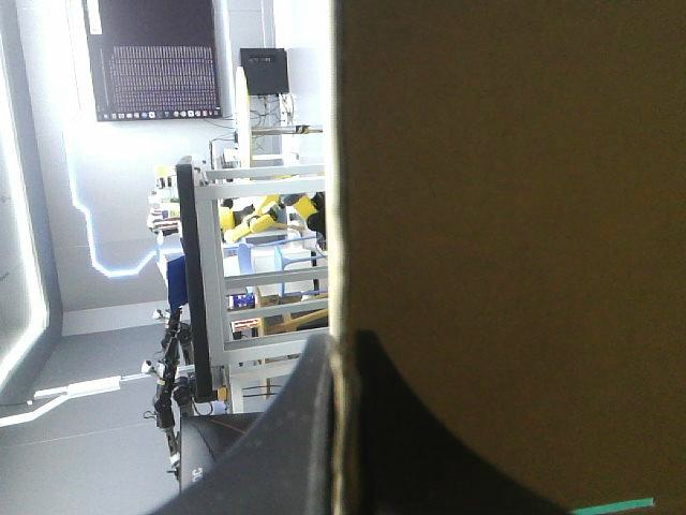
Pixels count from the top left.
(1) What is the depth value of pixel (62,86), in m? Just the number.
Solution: 5.441
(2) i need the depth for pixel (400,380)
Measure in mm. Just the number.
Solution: 93
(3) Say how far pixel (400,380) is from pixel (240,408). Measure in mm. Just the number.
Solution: 2549
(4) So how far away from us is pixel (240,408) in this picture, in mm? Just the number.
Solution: 2469
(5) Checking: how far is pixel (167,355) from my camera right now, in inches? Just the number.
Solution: 98.3
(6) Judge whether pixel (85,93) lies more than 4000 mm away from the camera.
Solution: Yes.
